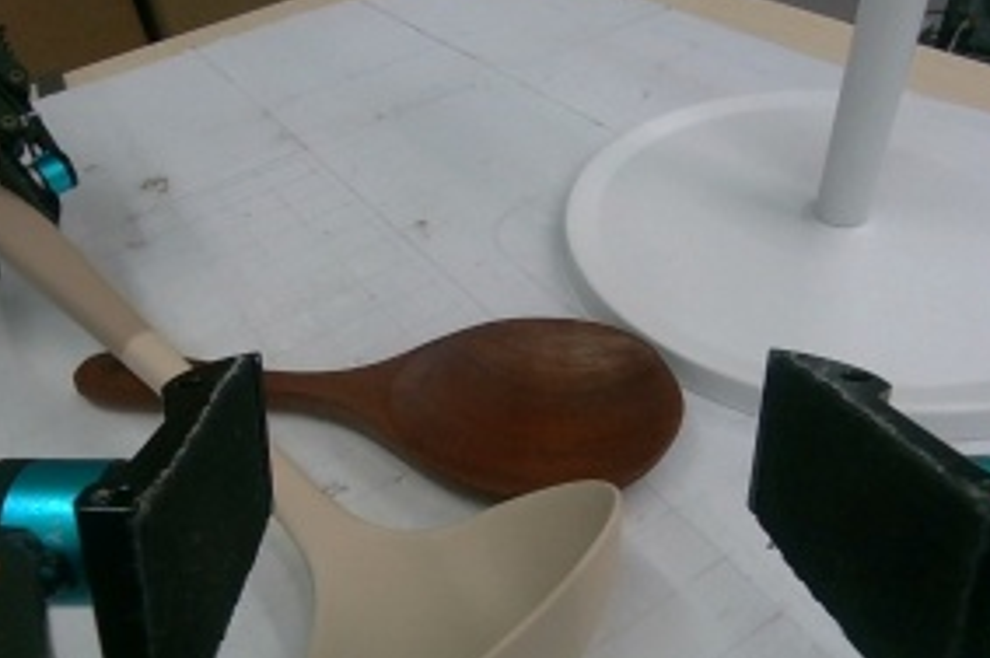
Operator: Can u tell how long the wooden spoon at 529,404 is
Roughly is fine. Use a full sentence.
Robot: The length of the wooden spoon at 529,404 is about 4 in.
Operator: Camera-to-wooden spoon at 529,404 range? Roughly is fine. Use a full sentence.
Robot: From the viewpoint of this photo, the wooden spoon at 529,404 is 10 in away.
